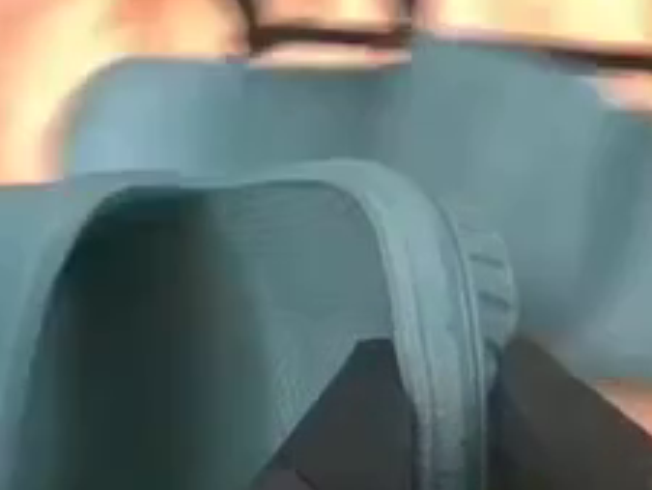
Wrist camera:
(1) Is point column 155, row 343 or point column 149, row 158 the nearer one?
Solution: point column 155, row 343
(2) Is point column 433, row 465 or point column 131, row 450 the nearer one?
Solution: point column 433, row 465
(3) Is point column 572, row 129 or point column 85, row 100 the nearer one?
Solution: point column 572, row 129
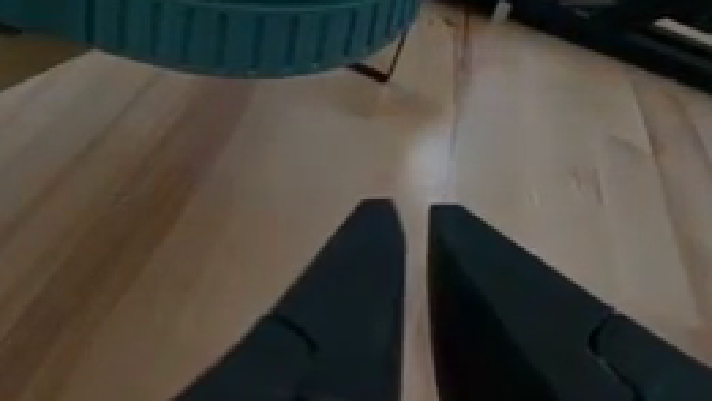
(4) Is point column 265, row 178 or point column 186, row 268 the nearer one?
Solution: point column 186, row 268
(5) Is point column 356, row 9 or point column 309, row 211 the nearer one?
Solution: point column 356, row 9
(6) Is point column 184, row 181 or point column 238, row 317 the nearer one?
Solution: point column 238, row 317
